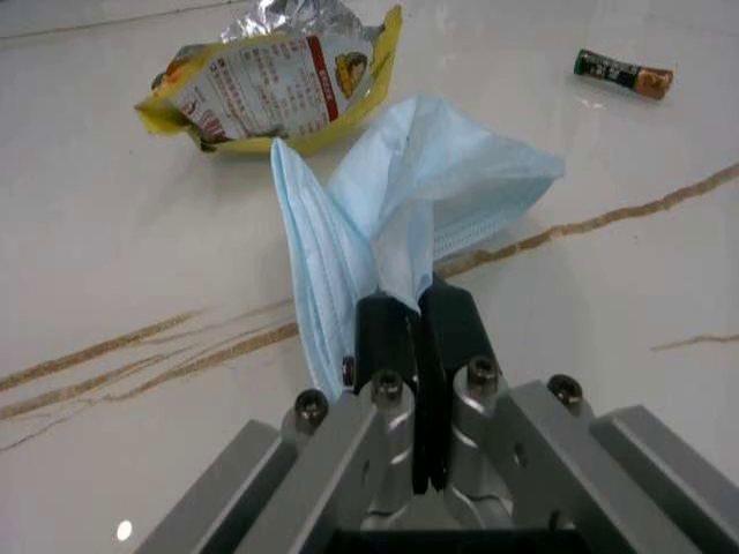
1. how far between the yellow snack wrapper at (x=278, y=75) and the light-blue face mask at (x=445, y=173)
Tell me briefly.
Roughly 0.080 metres.
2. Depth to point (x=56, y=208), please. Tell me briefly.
Close to 0.192 metres.
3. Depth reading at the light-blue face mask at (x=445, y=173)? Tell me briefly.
Estimated at 0.135 metres.
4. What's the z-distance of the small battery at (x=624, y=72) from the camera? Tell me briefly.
Roughly 0.192 metres.
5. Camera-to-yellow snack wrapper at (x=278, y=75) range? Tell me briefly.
Estimated at 0.160 metres.
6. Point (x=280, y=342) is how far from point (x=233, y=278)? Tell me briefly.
About 0.035 metres, straight-line.
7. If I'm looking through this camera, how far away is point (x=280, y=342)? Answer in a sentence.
Its depth is about 0.133 metres.
